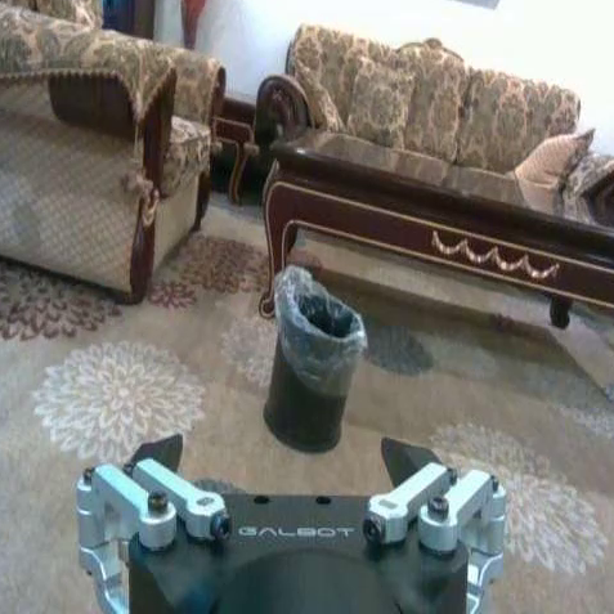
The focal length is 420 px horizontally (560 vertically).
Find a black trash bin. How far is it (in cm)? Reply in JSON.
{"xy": [321, 343], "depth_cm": 104.3}
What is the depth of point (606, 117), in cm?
313.4
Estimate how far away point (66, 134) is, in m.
1.392
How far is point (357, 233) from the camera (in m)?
1.556
